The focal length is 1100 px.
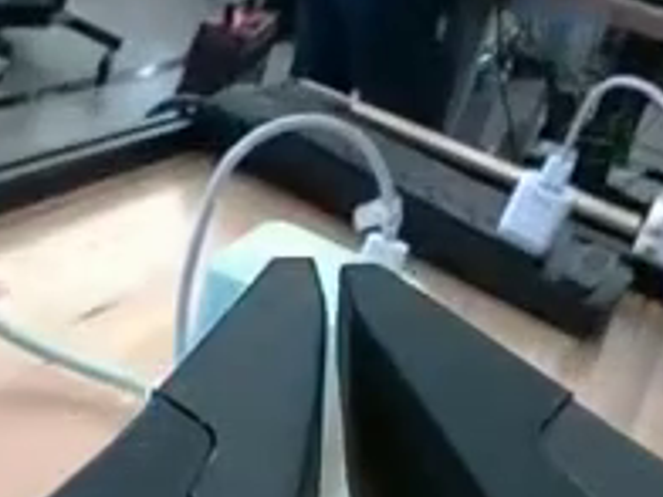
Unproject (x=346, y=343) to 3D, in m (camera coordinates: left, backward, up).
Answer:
(-0.001, -0.096, -0.008)

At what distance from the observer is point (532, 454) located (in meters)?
0.07

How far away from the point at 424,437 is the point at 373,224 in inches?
12.90

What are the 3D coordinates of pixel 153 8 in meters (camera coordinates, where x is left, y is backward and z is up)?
(0.785, -4.698, 1.057)

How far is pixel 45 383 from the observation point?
0.45 metres

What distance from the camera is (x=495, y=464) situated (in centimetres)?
6.9

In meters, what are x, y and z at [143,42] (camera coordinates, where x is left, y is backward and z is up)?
(0.766, -4.347, 0.838)

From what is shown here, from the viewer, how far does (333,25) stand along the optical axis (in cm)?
208.1

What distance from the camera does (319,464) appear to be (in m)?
0.07

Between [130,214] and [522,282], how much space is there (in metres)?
0.23

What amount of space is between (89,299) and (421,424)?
0.46 metres

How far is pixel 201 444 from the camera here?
0.229ft

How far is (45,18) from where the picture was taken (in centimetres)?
387.6

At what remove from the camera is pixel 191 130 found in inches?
29.39

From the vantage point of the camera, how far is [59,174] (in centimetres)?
61.8
